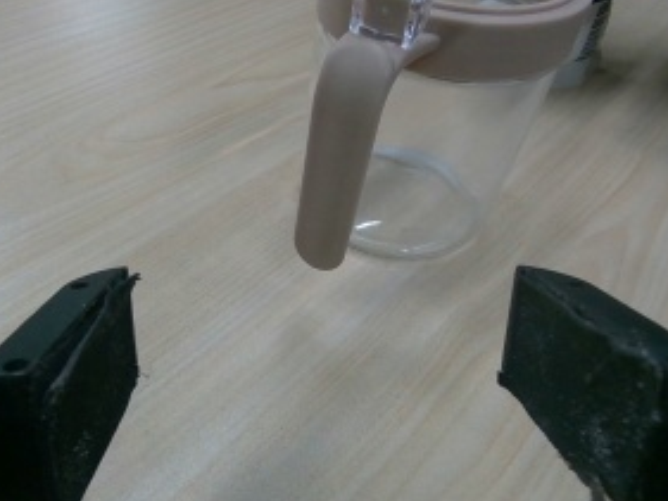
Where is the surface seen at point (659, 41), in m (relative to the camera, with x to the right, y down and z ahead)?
(0.226, -0.146, 0.387)

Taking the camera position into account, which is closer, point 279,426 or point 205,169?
point 279,426

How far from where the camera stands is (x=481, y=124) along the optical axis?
163 mm

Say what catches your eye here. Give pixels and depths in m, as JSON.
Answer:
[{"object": "beige latch", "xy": [341, 153], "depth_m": 0.134}]

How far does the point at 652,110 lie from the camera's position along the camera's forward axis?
1.029 feet

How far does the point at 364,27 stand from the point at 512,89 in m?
0.052

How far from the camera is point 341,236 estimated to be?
6.00 inches

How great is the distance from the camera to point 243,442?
14.2 centimetres

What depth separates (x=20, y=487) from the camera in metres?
0.063

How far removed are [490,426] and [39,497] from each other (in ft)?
0.420

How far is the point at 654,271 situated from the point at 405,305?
106 millimetres

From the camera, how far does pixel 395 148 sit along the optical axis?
167mm

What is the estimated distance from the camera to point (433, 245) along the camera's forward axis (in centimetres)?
19.8

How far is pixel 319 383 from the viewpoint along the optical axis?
15.9cm

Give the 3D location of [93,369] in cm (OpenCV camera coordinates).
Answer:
(-3.7, 1.8, 7.5)

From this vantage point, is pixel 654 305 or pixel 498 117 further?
pixel 654 305

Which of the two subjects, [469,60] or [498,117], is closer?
[469,60]

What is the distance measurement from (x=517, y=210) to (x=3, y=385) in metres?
0.212
